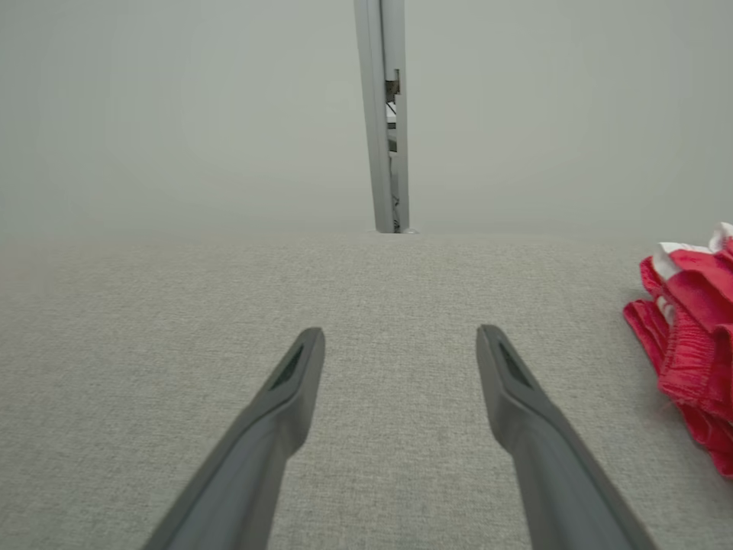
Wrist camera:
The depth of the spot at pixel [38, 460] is 201 mm.
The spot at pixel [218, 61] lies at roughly 576 mm from the camera.
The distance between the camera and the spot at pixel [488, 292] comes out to 291 mm.
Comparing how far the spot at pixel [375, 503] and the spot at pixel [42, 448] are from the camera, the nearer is the spot at pixel [375, 503].
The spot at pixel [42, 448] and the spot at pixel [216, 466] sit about 212 mm from each other.
